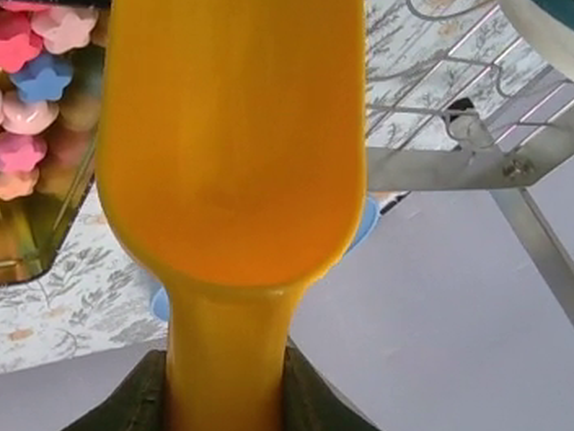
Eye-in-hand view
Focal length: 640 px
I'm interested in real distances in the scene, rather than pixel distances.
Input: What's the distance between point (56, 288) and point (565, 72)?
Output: 0.355 m
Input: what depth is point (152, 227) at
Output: 0.116 m
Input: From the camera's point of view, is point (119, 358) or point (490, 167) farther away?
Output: point (119, 358)
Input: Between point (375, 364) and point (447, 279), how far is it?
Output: 0.125 m
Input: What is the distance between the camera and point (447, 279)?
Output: 0.634 m
